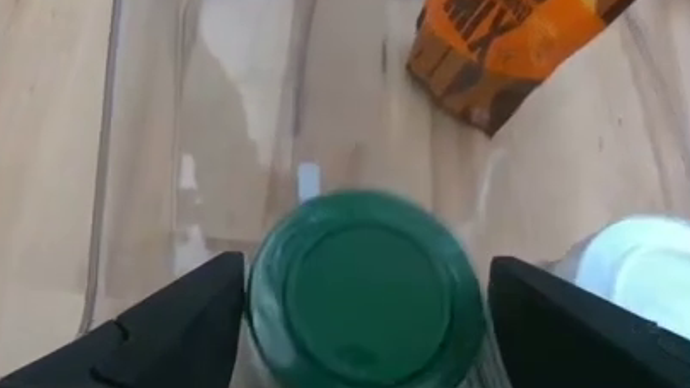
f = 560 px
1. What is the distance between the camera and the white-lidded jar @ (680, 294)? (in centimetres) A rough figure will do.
It's 12 centimetres away.
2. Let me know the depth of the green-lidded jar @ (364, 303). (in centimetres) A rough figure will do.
The depth is 10 centimetres.
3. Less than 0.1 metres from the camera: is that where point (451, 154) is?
No.
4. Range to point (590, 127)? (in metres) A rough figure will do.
Around 0.27 metres.
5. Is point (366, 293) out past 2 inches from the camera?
Yes.
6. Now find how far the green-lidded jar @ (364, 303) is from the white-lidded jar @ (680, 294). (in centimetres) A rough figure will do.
roughly 7 centimetres
